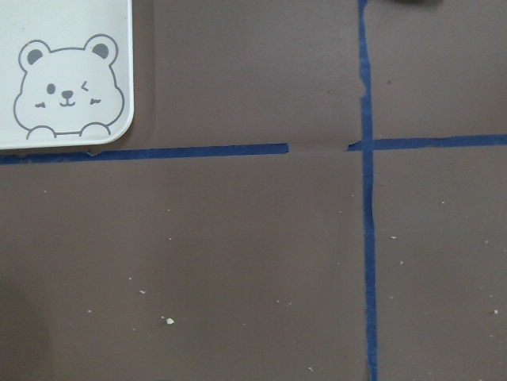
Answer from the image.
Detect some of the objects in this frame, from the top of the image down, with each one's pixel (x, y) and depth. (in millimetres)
1. white bear tray: [66, 71], 368 mm
2. blue tape strip: [456, 141], 332 mm
3. blue tape strip: [268, 148], 348 mm
4. blue tape strip: [367, 151], 339 mm

